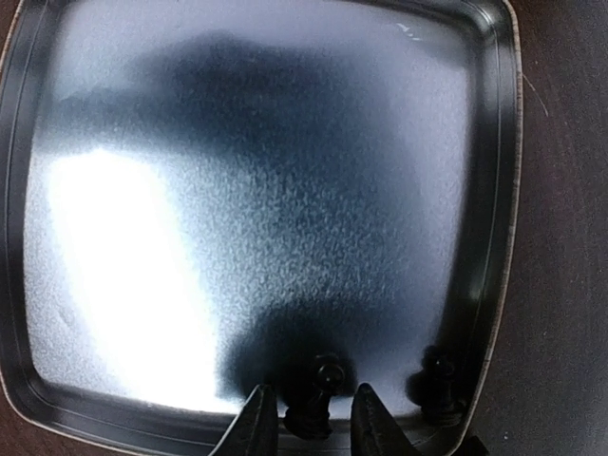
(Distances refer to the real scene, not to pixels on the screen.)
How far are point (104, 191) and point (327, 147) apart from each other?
0.220ft

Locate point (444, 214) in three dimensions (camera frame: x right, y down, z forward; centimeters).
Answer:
(4.2, -0.4, 9.4)

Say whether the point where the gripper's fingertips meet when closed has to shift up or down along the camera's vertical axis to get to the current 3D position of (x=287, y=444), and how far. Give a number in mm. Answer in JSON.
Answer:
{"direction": "down", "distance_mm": 22}

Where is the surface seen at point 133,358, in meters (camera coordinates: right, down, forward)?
(-0.057, 0.043, 0.088)

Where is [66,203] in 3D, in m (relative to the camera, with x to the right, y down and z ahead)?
(-0.076, -0.007, 0.081)

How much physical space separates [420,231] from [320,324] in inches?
1.61

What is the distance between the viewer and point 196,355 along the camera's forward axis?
3.56 inches

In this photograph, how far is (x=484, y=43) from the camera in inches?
3.59

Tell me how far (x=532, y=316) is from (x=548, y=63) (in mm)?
104

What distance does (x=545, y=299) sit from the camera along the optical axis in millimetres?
104

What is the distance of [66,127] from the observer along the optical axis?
79 mm

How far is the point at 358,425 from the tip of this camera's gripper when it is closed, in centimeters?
2.1

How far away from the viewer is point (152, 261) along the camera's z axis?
3.40 inches

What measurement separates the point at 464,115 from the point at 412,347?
7.8cm

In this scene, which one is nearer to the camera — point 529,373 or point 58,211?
point 58,211

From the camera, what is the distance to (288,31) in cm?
8.4

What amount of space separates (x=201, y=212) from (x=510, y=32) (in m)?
0.119

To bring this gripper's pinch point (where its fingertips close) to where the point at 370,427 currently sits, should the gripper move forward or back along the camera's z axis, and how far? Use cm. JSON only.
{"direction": "back", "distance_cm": 2.5}

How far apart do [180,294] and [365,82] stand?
8.2cm

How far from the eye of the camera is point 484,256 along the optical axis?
9.8 centimetres

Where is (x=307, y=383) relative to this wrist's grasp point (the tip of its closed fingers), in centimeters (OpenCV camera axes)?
(-0.2, -0.4, 0.3)

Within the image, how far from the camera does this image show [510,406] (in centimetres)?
10.8

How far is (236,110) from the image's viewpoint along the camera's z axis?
0.085 meters
